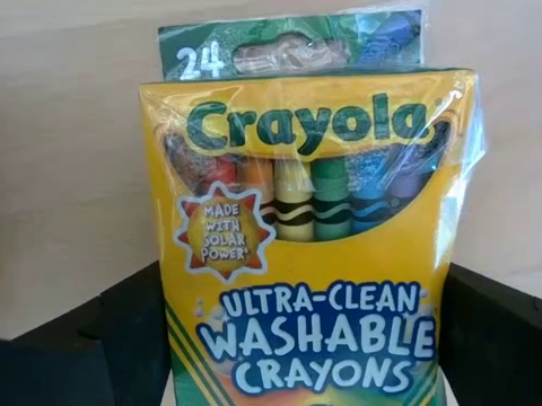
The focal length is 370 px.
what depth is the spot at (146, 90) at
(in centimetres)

7

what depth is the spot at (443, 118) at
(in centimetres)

8

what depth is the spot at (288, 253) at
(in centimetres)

8

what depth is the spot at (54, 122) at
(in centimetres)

10

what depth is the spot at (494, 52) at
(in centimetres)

10

